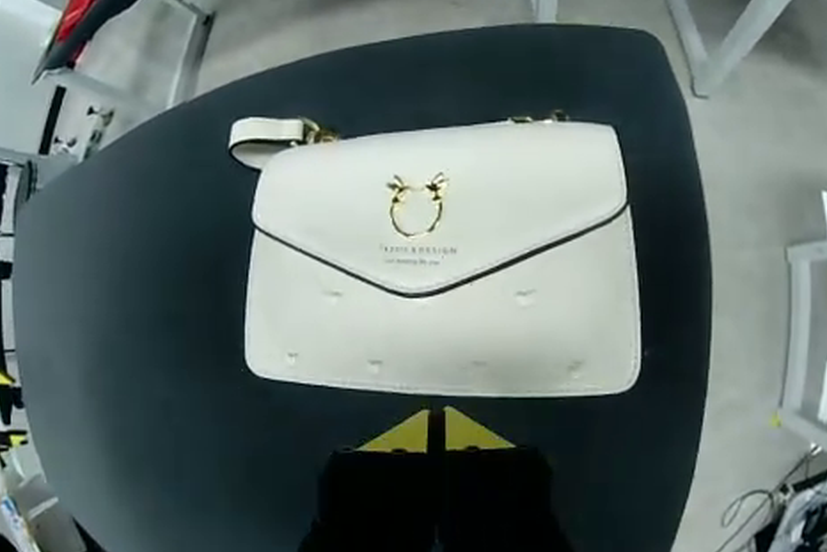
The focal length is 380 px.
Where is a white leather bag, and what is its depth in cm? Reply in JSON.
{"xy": [442, 274], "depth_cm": 15.7}
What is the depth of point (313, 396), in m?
0.24
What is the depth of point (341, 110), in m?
0.25
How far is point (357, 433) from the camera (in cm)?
23.4
